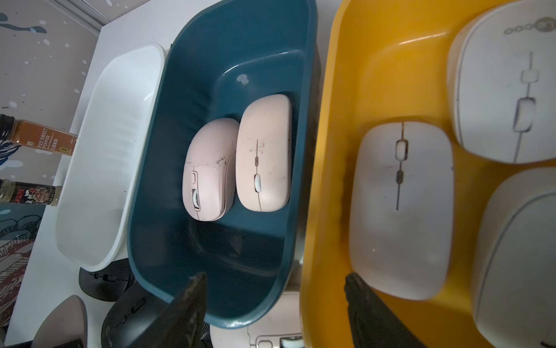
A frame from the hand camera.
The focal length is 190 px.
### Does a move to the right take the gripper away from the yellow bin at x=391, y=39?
no

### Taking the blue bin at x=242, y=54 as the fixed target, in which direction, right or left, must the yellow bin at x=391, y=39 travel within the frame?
left

